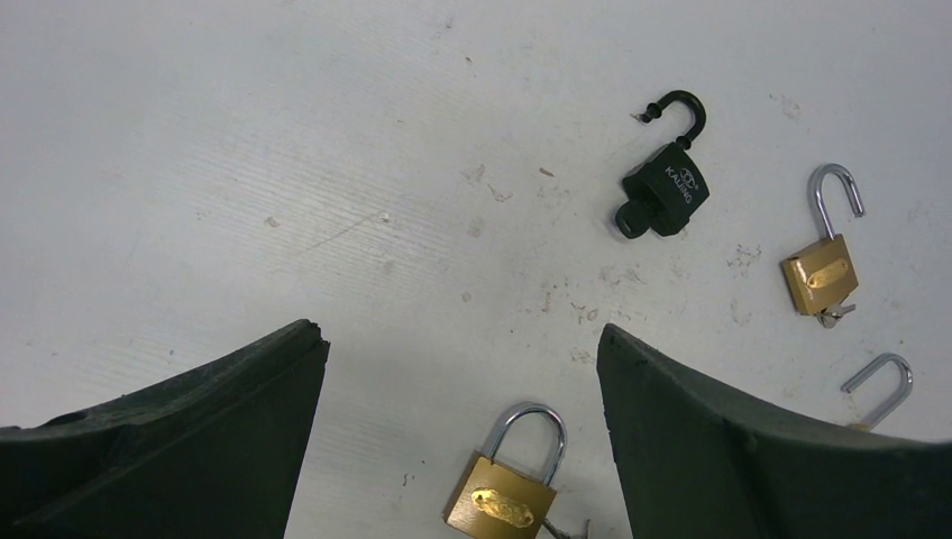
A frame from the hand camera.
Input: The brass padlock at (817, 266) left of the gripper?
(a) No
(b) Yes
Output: (a) No
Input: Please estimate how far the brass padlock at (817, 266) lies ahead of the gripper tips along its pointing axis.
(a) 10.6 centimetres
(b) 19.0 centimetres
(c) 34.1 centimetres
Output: (b) 19.0 centimetres
